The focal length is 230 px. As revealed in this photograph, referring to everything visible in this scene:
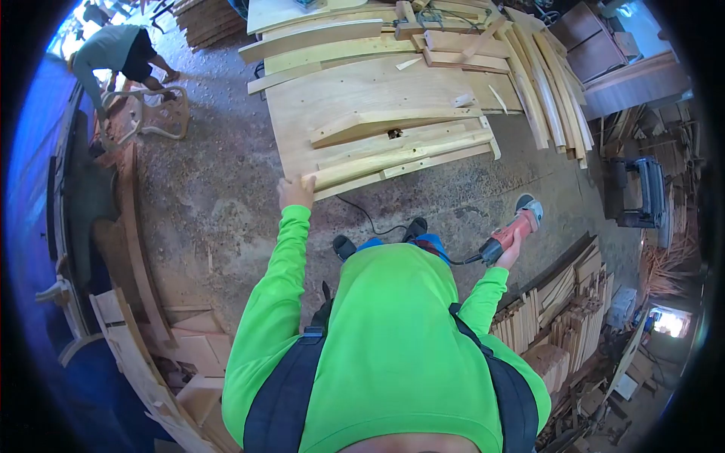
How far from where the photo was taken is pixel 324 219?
4.678ft

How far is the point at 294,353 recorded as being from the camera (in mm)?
244

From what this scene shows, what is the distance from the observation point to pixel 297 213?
1.784ft

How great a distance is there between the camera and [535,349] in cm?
128.7

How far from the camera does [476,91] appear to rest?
734 mm

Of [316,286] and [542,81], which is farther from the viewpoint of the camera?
[316,286]

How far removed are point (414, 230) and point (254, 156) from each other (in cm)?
118.3

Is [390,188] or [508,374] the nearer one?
[508,374]

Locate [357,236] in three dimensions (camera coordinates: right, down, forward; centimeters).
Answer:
(-2.0, 11.1, 143.9)

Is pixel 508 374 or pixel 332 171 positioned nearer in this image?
pixel 508 374

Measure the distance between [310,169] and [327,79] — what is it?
12.42 inches

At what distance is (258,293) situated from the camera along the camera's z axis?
0.41 meters

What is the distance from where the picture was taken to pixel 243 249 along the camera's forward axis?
139.7cm

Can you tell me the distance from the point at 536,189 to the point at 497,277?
5.014 ft

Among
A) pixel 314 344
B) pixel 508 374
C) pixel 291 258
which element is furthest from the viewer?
pixel 291 258

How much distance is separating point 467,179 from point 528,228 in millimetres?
1091

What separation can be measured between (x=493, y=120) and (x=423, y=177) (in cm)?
80.8

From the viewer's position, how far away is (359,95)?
677 millimetres

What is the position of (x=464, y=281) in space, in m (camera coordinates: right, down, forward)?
(0.696, 0.420, 1.415)

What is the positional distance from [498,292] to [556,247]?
5.658 feet

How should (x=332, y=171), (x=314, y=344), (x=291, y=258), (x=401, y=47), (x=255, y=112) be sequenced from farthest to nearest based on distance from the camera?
(x=255, y=112)
(x=401, y=47)
(x=332, y=171)
(x=291, y=258)
(x=314, y=344)

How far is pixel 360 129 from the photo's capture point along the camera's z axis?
66.3 cm

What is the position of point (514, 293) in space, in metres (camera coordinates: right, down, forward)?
(1.207, 0.587, 1.473)
